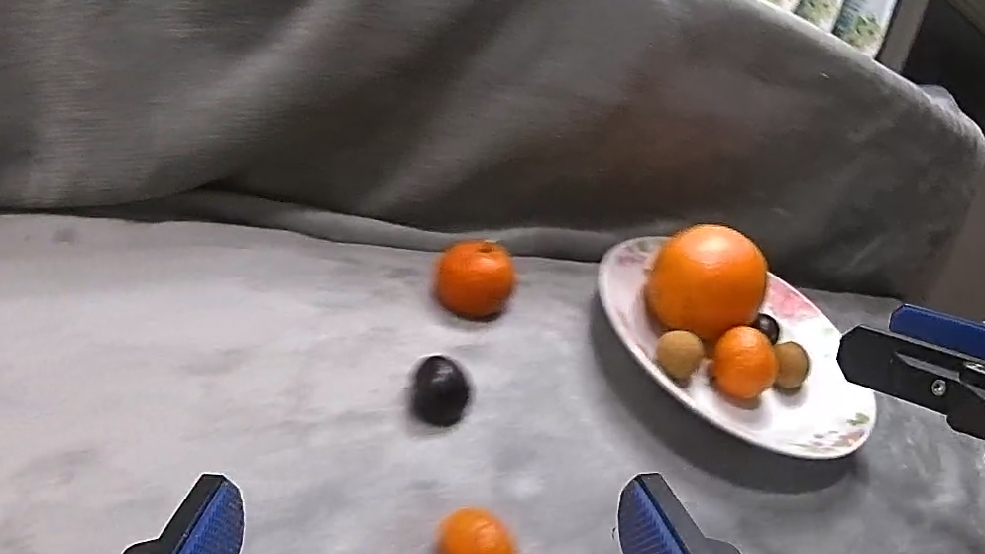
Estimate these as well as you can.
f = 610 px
Q1. Determine whether the tiny mandarin at (476, 547) or the dark plum at (441, 388) is closer to the camera.
A1. The tiny mandarin

Q2. i wonder if the dark plum at (441, 388) is wider than 0.01 m
(yes/no)
A2. Yes

Q3. Find the distance between the dark plum at (441, 388) and the tiny mandarin at (476, 547).
A3. 0.072 m

